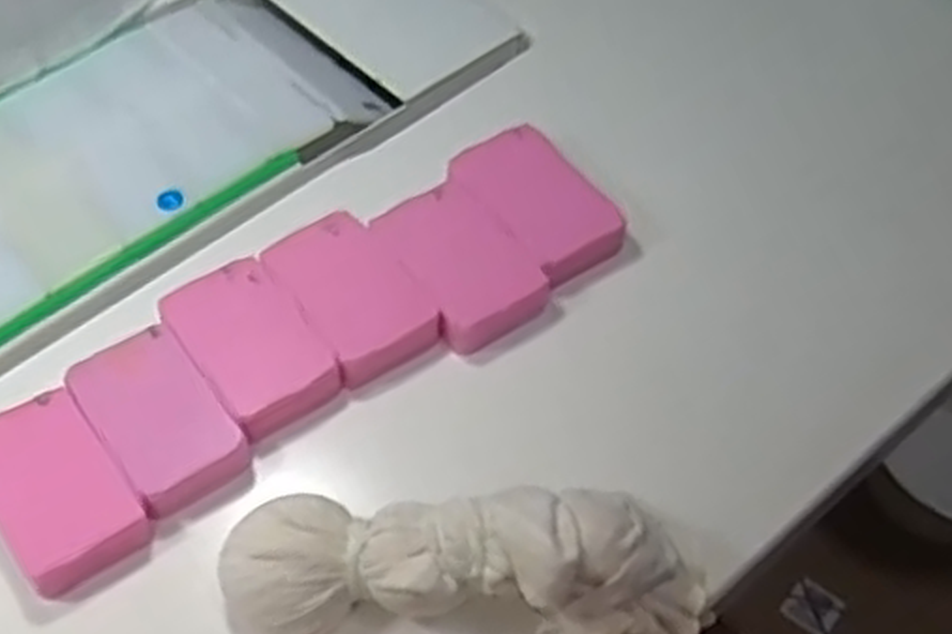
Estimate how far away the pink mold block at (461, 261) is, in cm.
45.5
